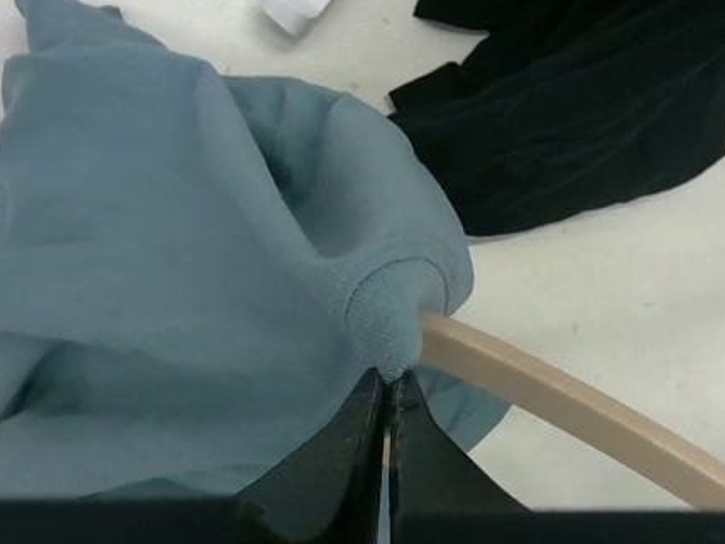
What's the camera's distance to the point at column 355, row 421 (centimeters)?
Around 11.0 cm.
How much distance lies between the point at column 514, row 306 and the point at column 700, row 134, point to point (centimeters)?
Around 16.2 cm.
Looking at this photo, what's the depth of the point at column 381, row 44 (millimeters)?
Around 424 mm.
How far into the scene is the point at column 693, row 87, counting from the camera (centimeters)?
Around 39.1 cm.
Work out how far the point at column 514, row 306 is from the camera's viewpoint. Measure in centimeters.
Around 42.7 cm.
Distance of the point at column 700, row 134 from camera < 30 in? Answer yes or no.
Yes.
